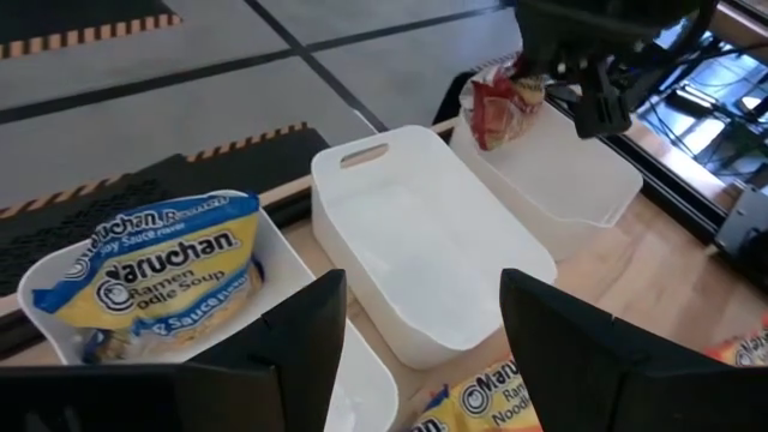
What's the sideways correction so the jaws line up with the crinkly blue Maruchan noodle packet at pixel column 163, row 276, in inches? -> Estimate: 5.8in left.
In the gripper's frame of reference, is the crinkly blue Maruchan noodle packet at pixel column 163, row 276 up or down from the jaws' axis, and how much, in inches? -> It's 2.3in down.
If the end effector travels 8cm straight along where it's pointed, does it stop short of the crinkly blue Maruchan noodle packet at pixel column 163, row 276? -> yes
